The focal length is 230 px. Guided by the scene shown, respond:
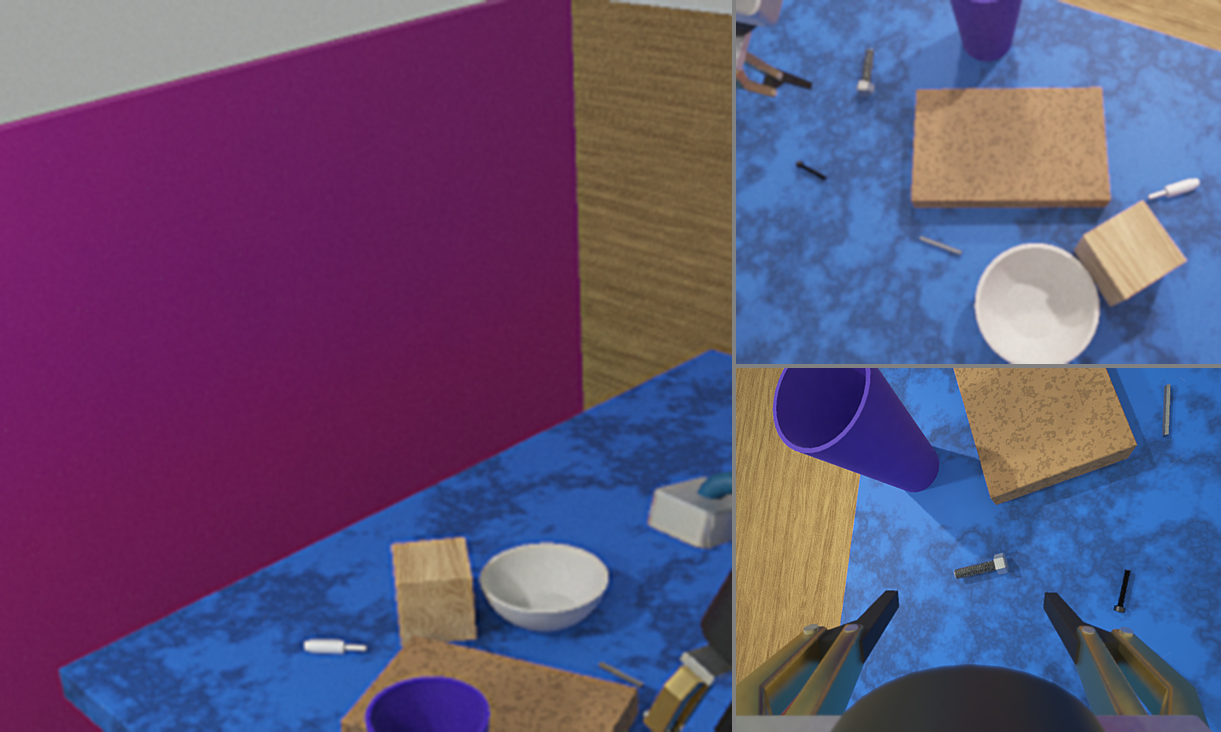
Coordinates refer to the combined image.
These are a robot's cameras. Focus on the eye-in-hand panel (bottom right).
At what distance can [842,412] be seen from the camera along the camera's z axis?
0.623 ft

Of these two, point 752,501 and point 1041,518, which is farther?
point 752,501

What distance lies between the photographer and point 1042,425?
19.1 cm

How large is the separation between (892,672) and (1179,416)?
34.3 centimetres

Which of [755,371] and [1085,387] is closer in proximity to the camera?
[1085,387]

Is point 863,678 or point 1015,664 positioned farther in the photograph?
point 863,678

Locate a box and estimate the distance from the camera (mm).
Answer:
[1042,425], 192 mm

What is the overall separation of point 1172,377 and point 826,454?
0.874 ft

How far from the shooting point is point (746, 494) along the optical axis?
1.281m

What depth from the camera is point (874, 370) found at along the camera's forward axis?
0.454 ft

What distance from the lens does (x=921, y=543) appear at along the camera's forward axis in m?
0.241

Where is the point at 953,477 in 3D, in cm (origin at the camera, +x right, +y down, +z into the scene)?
(-2.6, -7.3, 23.7)

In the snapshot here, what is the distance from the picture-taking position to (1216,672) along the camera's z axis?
0.546 ft

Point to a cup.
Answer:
(869, 435)

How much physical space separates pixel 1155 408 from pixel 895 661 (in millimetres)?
327

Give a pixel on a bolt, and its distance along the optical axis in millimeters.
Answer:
(984, 567), 208 millimeters

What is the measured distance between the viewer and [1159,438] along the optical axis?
18.8 centimetres

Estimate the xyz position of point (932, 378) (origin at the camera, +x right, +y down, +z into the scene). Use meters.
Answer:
(-0.050, -0.185, 0.253)

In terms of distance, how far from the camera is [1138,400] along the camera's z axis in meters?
0.194

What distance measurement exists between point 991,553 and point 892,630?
132 millimetres
